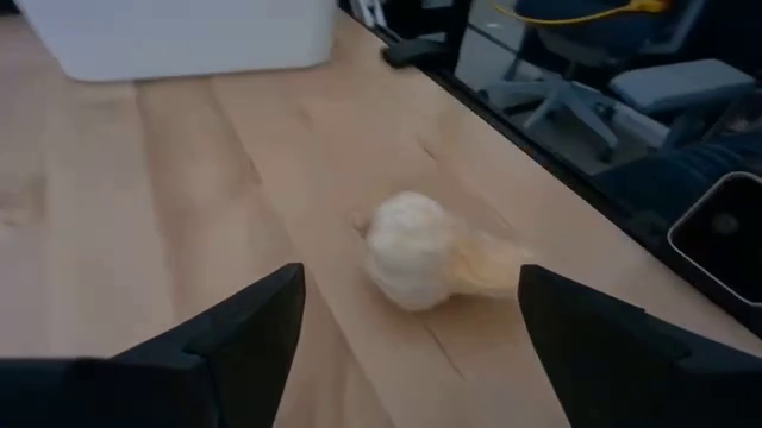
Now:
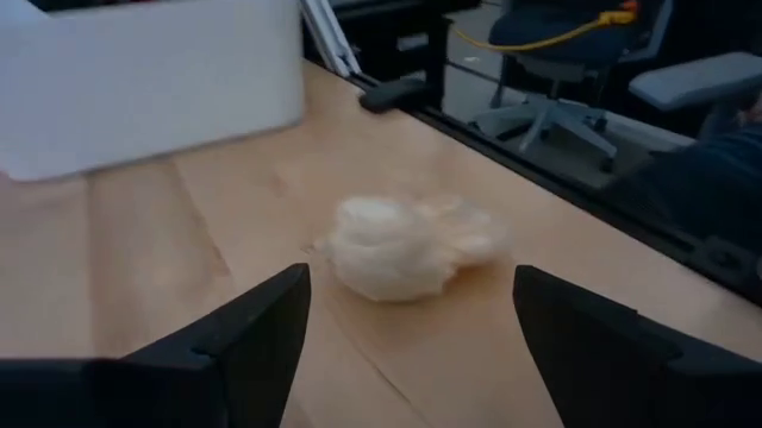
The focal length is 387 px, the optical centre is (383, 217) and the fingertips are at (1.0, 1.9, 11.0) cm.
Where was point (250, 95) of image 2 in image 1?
[287, 35]
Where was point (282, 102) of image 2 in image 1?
[313, 46]
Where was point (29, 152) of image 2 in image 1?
[88, 56]
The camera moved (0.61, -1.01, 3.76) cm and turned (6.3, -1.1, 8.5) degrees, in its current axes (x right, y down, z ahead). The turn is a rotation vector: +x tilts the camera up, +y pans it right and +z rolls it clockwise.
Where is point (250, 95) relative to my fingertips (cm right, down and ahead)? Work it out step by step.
Same point in image 1: (287, 35)
Lens distortion: small
Corrected for the turn = (287, 35) rotated by (-6.3, 1.1, -8.5) degrees = (277, 100)
Shift in x = 277 − 250 = 27 px
Pixels from centre = 277 − 383 = -106 px
Depth = (focal length × move right − pixels from centre × move ahead) ÷ shift = (387 × 0.61 − (-106) × 3.76) ÷ 27 = (236.07 − (-398.56)) ÷ 27 = 634.63 ÷ 27 = 23.5 cm
Right of the camera = (x − centre x) × depth ÷ focal length = (250 − 383) × 23.5 ÷ 387 = -8.1 cm
Down from the camera = (y − centre y) × depth ÷ focal length = (95 − 217) × 23.5 ÷ 387 = -7.4 cm
From the fingertips = (right, down, depth) − fingertips = (-8.1, -7.4, 23.5) − (1.0, 1.9, 11.0) = (-9.1, -9.3, 12.5) cm
Is that point where the fingertips would close? no
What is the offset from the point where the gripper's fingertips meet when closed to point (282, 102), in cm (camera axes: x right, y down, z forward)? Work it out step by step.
Same point in image 1: (313, 46)
Lens distortion: small
Corrected for the turn = (313, 46) rotated by (-6.3, 1.1, -8.5) degrees = (303, 106)
Shift in x = 303 − 282 = 21 px
Pixels from centre = 303 − 383 = -80 px
Depth = (focal length × move right − pixels from centre × move ahead) ÷ shift = (387 × 0.61 − (-80) × 3.76) ÷ 21 = (236.07 − (-300.8)) ÷ 21 = 536.87 ÷ 21 = 25.6 cm
Right of the camera = (x − centre x) × depth ÷ focal length = (282 − 383) × 25.6 ÷ 387 = -6.7 cm
Down from the camera = (y − centre y) × depth ÷ focal length = (102 − 217) × 25.6 ÷ 387 = -7.6 cm
From the fingertips = (right, down, depth) − fingertips = (-6.7, -7.6, 25.6) − (1.0, 1.9, 11.0) = (-7.7, -9.5, 14.6) cm
Is that point where the fingertips would close? no
